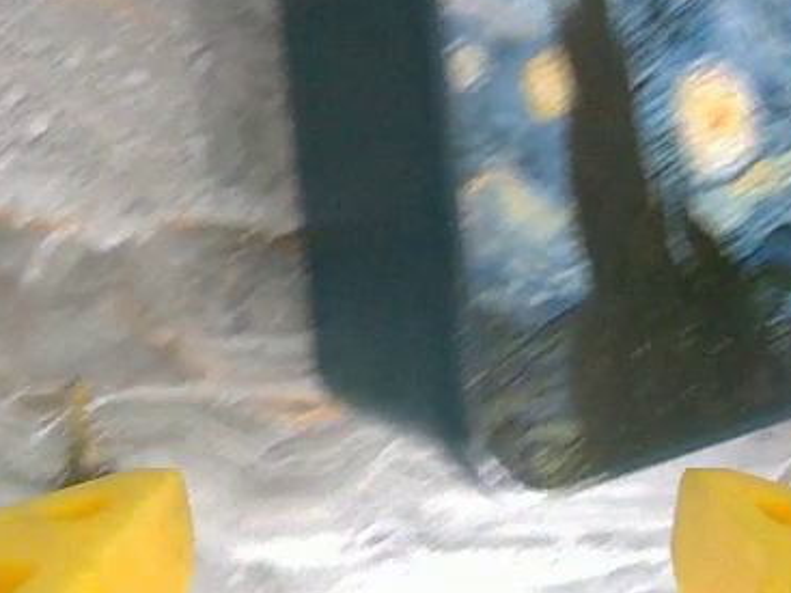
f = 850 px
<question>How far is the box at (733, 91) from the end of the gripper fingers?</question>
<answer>10.8 cm</answer>
